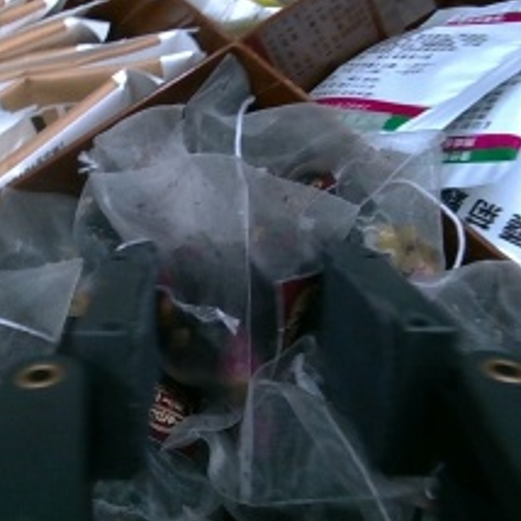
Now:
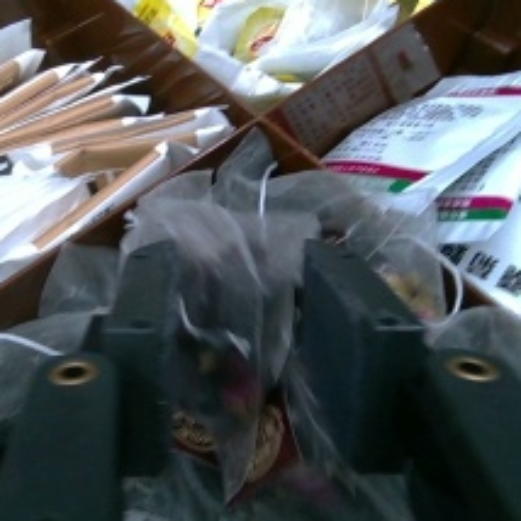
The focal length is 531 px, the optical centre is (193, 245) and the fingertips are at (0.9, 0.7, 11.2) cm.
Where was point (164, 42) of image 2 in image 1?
out of view
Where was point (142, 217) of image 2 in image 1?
[99, 160]
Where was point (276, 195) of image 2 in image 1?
[254, 134]
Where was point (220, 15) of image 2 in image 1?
out of view
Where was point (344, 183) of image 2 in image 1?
[332, 119]
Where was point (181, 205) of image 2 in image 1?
[147, 146]
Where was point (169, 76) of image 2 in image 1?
[134, 1]
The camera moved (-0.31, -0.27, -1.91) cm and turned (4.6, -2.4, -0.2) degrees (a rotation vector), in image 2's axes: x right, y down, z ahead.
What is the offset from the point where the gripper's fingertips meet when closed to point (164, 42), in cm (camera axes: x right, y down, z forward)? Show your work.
Match in image 1: out of view, so can't triangulate
Depth by eye ≈ 17.6 cm
Right of the camera = (x − centre x) × depth ÷ focal length = (164 − 193) × 17.6 ÷ 531 = -1.0 cm
Down from the camera = (y − centre y) × depth ÷ focal length = (42 − 245) × 17.6 ÷ 531 = -6.7 cm
From the fingertips = (right, down, depth) − fingertips = (-1.0, -6.7, 17.6) − (0.9, 0.7, 11.2) = (-1.9, -7.4, 6.4) cm
Between the fingers? no
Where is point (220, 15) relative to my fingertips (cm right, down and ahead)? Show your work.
Match in image 1: out of view, so can't triangulate
Depth by eye ≈ 18.0 cm
Right of the camera = (x − centre x) × depth ÷ focal length = (220 − 193) × 18.0 ÷ 531 = 0.9 cm
Down from the camera = (y − centre y) × depth ÷ focal length = (15 − 245) × 18.0 ÷ 531 = -7.8 cm
From the fingertips = (right, down, depth) − fingertips = (0.9, -7.8, 18.0) − (0.9, 0.7, 11.2) = (0.0, -8.5, 6.8) cm
Between the fingers? no
